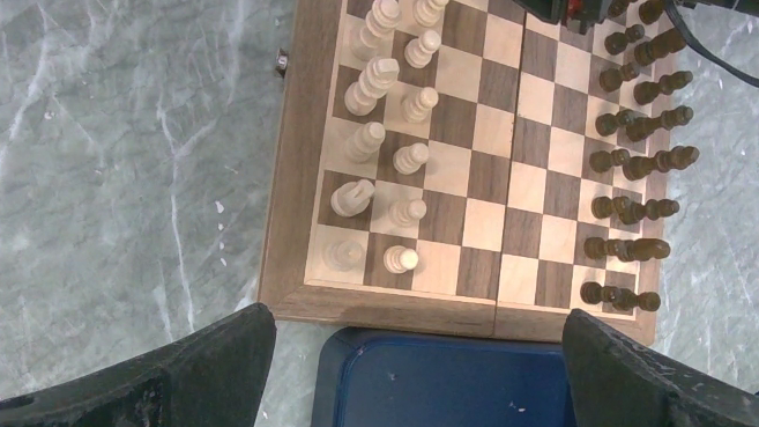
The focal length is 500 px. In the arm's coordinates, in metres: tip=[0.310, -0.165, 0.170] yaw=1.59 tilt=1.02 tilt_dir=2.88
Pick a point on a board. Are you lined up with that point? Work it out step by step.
Board: pixel (507, 185)
Where the gripper would land if lowered straight down: (323, 301)
Offset right in the picture ≈ 0.117 m
Offset up in the picture ≈ 0.076 m
Picture right, in the arm's axes = (cos(yaw), sin(yaw)) = (cos(1.59), sin(1.59)) = (-0.019, 1.000)
Picture up, in the arm's axes = (-sin(yaw), cos(yaw)) = (-1.000, -0.019)
Move = offset right * picture right + offset up * picture up = 0.117 * (-0.019, 1.000) + 0.076 * (-1.000, -0.019) = (-0.078, 0.116) m
Target = tip + move = (0.310, -0.165) + (-0.078, 0.116) = (0.232, -0.049) m
Length of the move = sqrt((-0.078)^2 + 0.116^2) = 0.140 m
Lined up (within 0.02 m)? 0.140 >= 0.02, so no
